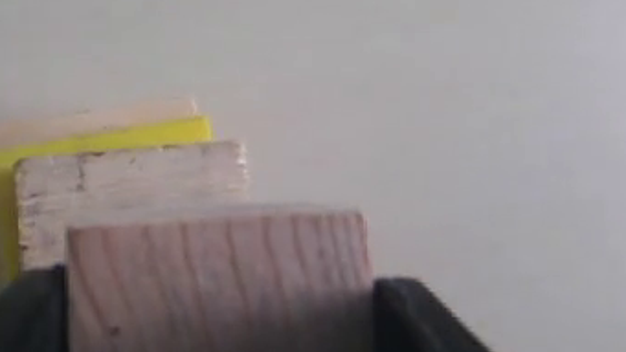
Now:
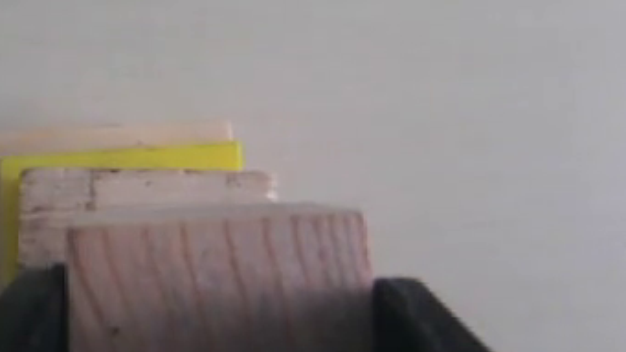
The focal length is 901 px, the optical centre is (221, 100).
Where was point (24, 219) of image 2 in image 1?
[23, 205]
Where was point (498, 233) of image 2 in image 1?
[454, 178]
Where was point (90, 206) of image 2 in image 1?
[81, 187]
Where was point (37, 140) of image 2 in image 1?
[11, 133]
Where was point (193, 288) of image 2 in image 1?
moved
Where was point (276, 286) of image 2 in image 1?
moved
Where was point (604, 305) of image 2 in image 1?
[557, 234]
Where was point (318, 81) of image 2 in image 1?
[274, 51]
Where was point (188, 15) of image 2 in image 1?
out of view
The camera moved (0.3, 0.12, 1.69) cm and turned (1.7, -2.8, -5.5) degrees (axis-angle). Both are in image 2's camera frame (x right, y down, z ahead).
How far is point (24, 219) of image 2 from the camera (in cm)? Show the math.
Match in image 1: (23, 205)
Lens distortion: small
Without the rotation = (23, 205) rotated by (-1.7, 2.8, 5.5) degrees = (58, 214)
Parallax in x = 58 − 24 = 34 px
Pixels from centre = 58 − 221 = -163 px
Depth = (focal length × move right − pixels from centre × move ahead) / parallax = (901 × 0.3 − (-163) × 1.69) / 34 = (270.3 − (-275.47)) / 34 = 545.77 / 34 = 16.1 cm
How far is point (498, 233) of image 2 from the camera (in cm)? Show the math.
Match in image 1: (454, 178)
Lens distortion: small
Without the rotation = (454, 178) rotated by (-1.7, 2.8, 5.5) degrees = (492, 231)
Parallax in x = 492 − 498 = -6 px, too small to triangulate
Depth ≈ 38.6 cm
